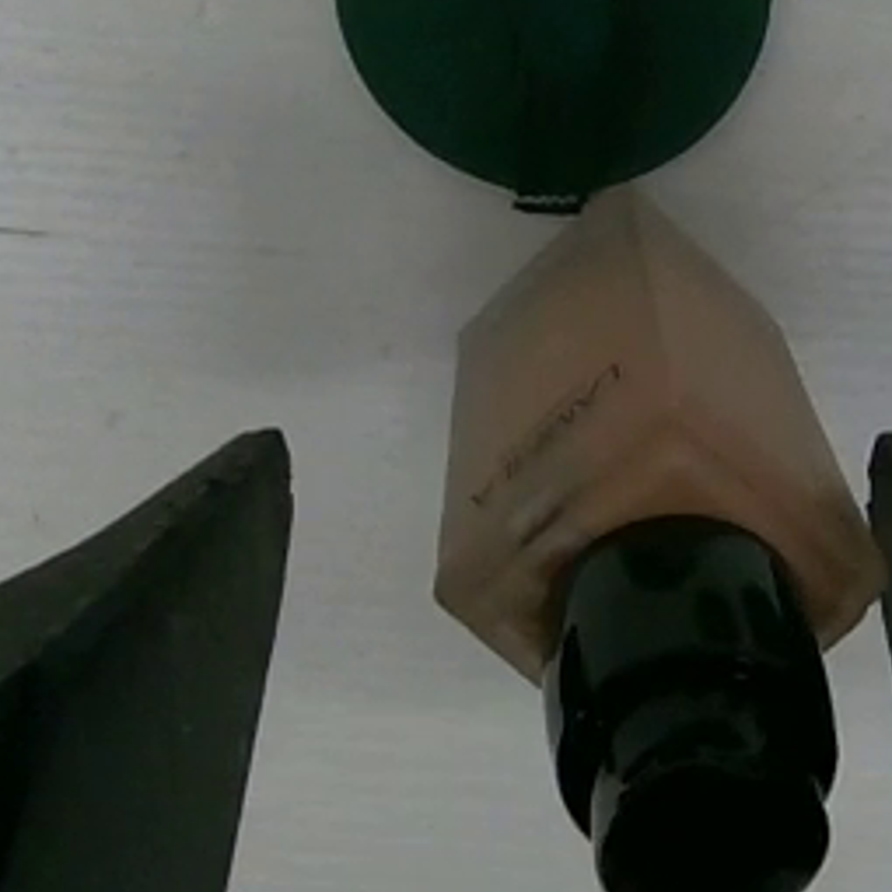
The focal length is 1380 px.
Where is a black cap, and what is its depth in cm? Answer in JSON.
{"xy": [687, 715], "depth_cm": 10.1}
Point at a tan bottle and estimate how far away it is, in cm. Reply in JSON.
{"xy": [610, 400], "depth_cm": 13.2}
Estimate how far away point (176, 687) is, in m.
0.108
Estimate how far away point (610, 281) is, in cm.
15.6
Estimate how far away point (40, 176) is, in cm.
17.6
